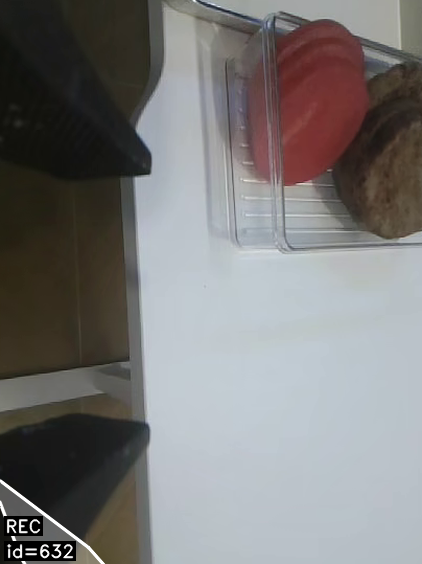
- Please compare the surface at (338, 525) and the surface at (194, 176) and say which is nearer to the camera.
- The surface at (194, 176).
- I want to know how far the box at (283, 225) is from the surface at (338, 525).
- 9.7 inches.
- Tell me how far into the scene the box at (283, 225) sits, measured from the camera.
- 12.3 inches.
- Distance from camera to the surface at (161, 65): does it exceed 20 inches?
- No.
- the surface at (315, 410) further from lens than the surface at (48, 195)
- No.
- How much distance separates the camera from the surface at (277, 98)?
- 11.8 inches.
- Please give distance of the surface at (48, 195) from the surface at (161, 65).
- 31.6 inches.
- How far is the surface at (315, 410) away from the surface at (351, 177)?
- 6.8 inches.
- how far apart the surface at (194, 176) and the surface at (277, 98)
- 2.6 inches.
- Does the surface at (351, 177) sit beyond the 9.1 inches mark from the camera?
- Yes.
